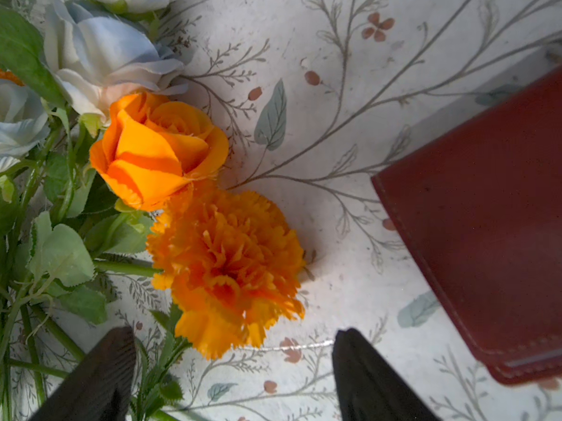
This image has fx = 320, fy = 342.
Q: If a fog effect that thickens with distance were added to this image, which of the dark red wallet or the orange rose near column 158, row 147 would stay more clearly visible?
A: the dark red wallet
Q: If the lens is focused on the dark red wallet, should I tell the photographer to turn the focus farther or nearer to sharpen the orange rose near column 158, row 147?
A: farther
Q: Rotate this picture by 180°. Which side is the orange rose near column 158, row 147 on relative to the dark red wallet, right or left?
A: right
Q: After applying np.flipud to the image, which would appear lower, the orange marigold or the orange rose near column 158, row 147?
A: the orange rose
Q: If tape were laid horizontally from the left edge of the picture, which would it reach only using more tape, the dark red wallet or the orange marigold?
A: the dark red wallet
